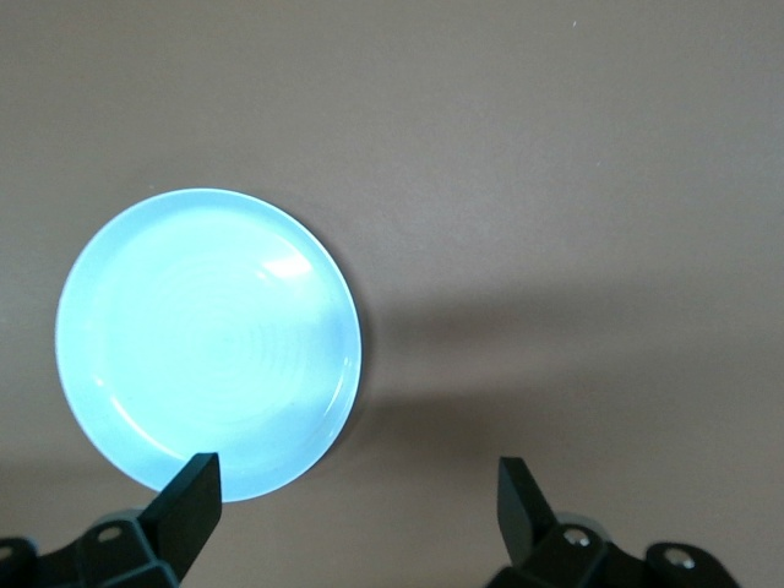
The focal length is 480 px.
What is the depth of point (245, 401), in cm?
29.0
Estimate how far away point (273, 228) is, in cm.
27.9
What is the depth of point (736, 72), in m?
0.257
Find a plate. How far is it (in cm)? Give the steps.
Location: (208, 330)
Endpoints: (56, 318), (358, 366)
Size in the image = √((358 - 56)² + (366 - 318)²) = 306 px
True size ≈ 18.8 cm
Distance = focal length × true size / size in the image = 480 × 18.8 / 306 = 29.5 cm
